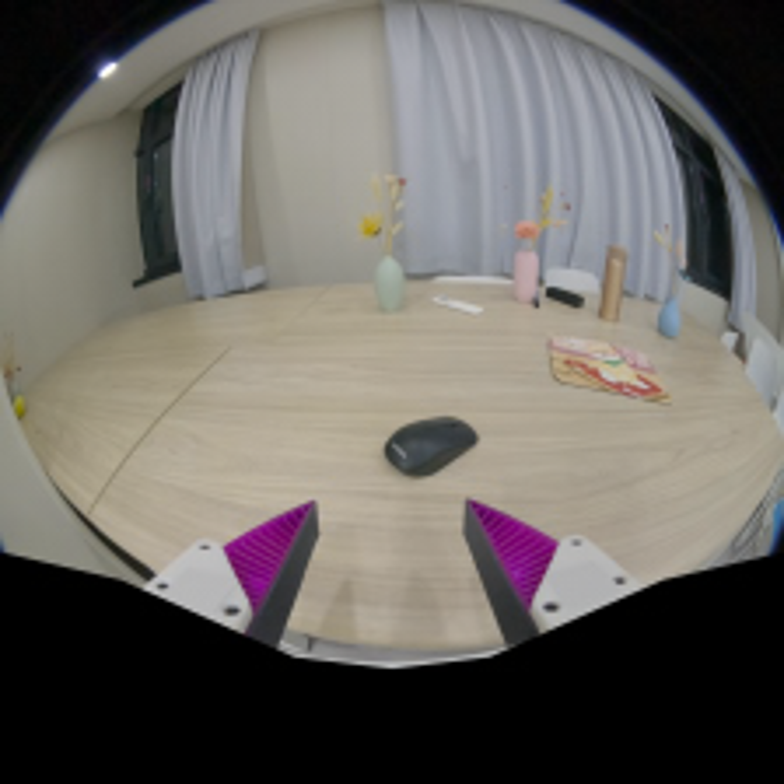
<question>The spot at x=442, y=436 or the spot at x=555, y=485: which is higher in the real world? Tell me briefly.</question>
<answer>Of the spot at x=442, y=436 and the spot at x=555, y=485, the spot at x=442, y=436 is higher.</answer>
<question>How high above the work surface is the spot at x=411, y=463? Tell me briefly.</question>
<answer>The spot at x=411, y=463 is 18 mm above the work surface.</answer>
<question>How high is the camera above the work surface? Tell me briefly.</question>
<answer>The camera is 243 mm above the work surface.</answer>
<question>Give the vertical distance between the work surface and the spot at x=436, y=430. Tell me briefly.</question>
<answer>The spot at x=436, y=430 is 28 mm above the work surface.</answer>
